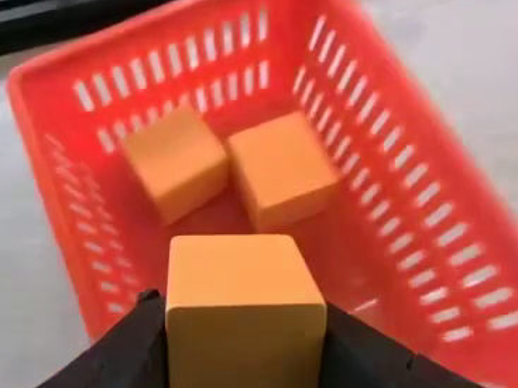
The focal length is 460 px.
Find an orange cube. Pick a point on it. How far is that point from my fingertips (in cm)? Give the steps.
Where the fingertips would meet: pixel (238, 314), depth ≈ 11.0 cm
Orange cube: pixel (244, 322), depth ≈ 8.4 cm
Forward = object depth - fingertip depth = 8.4 - 11.0 = -2.6 cm
Right of the fingertips ≈ -0.1 cm
Down from the fingertips ≈ -0.3 cm
Straight-line distance = √(forward² + right² + down²) = √((-2.6)² + (-0.1)² + (-0.3)²) = 2.6 cm
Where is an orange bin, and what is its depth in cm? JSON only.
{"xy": [446, 244], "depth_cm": 14.1}
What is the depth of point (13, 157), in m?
0.207
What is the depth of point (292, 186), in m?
0.155
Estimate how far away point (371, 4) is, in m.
0.217
